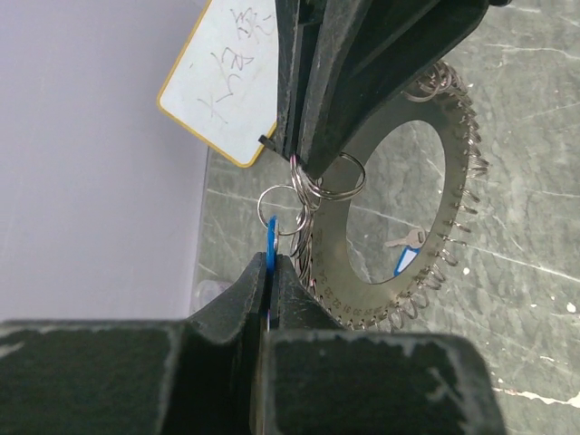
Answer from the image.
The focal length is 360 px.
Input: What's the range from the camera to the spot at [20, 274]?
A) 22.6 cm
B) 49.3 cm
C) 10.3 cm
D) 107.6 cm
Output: B
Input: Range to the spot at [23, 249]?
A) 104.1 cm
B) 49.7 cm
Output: B
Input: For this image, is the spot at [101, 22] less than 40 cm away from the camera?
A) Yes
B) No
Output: B
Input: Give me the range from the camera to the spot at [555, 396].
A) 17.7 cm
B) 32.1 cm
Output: B
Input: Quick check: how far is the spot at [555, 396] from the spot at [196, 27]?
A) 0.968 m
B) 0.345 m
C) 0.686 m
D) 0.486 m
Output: C
